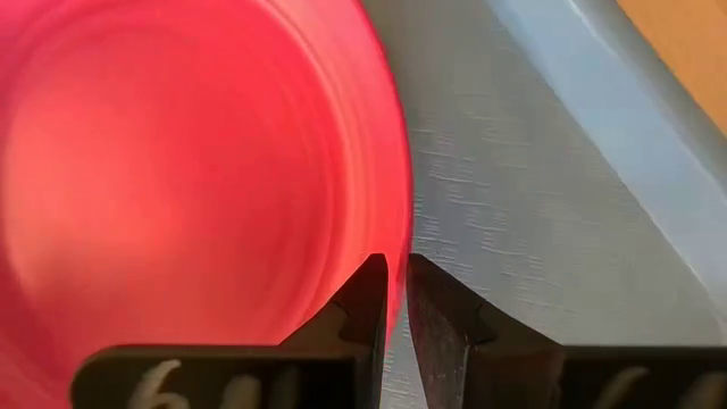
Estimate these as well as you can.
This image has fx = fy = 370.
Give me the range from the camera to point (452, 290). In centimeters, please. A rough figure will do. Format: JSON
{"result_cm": 8}
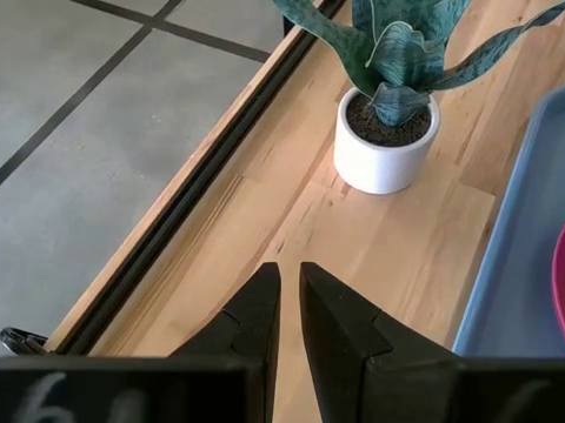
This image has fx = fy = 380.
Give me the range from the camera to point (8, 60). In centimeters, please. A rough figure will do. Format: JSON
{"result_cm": 190}
